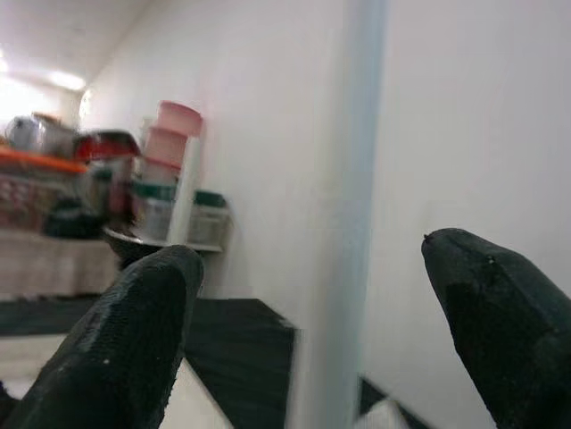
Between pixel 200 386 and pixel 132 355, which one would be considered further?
pixel 200 386

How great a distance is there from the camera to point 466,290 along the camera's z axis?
0.077 metres

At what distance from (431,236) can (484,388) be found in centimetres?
3.8

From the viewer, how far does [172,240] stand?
2.410 feet

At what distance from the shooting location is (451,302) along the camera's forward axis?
0.083m

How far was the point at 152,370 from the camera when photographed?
0.216 feet

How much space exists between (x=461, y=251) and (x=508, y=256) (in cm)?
1.0

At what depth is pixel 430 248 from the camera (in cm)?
9.5

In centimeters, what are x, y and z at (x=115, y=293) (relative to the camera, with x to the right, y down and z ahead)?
(-3.3, 1.5, 7.0)

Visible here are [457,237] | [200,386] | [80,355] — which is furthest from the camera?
[200,386]

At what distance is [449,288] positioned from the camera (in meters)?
0.083

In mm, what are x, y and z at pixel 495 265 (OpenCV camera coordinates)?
(41, 10, 72)

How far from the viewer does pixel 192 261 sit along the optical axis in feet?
0.308

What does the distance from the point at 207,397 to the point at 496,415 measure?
1.685ft

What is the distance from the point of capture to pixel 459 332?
0.080 meters

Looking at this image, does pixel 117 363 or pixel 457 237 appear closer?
pixel 117 363
